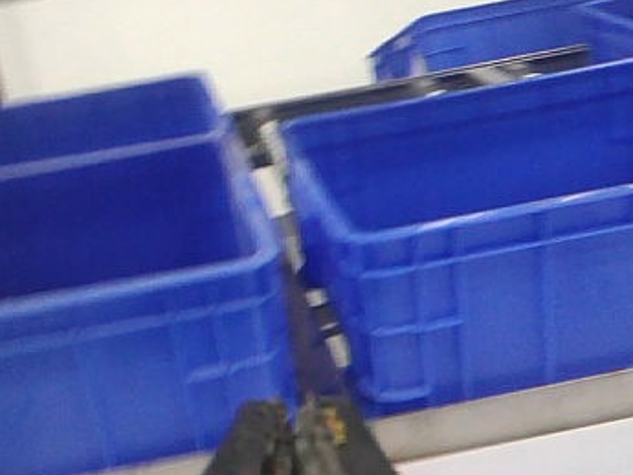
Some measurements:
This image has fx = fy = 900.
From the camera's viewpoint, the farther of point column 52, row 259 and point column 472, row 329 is point column 52, row 259.
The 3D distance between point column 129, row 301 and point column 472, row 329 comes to 235 mm.
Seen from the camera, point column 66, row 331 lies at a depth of 574 mm.
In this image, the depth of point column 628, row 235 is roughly 624 mm.
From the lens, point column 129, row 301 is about 576 mm away.
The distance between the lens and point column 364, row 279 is 605 mm.
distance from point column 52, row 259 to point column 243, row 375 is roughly 318 mm
